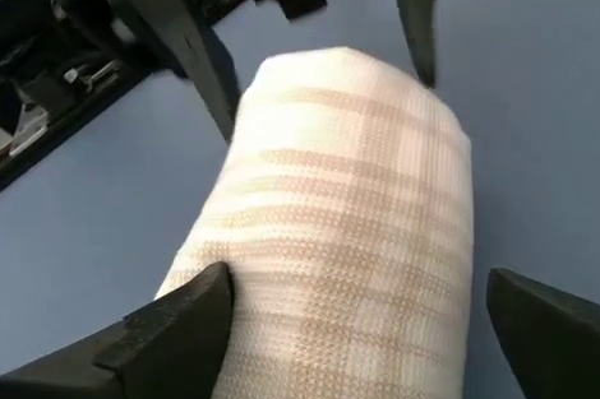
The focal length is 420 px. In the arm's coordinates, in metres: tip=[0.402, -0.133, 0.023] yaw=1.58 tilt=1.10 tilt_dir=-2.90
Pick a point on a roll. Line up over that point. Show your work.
Roll: pixel (340, 230)
Where the gripper would land: (368, 293)
Error right in the picture ~ 0.001 m
Error up in the picture ~ 0.008 m
Picture right, in the arm's axes = (cos(yaw), sin(yaw)) = (cos(1.58), sin(1.58)) = (-0.009, 1.000)
Picture up, in the arm's axes = (-sin(yaw), cos(yaw)) = (-1.000, -0.009)
Move = error right * picture right + error up * picture up = 0.001 * (-0.009, 1.000) + 0.008 * (-1.000, -0.009) = (-0.008, 0.001) m
New position = tip + move = (0.402, -0.133) + (-0.008, 0.001) = (0.394, -0.132) m
Distance to move = sqrt((-0.008)**2 + 0.001**2) = 0.008 m
Lined up to begin with (within 0.02 m)? 0.008 < 0.02, so yes
